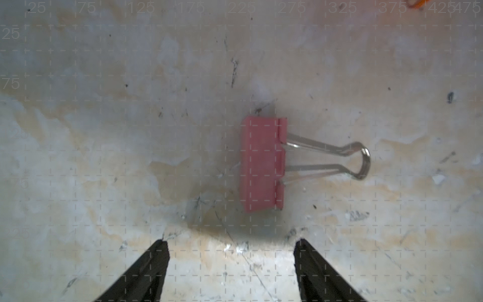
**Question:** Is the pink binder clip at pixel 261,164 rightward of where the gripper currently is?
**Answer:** Yes.

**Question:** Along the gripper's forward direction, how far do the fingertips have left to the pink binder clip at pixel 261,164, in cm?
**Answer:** That'd be 2.2 cm.

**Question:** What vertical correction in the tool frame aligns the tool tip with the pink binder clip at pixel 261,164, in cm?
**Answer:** About 3.7 cm up.

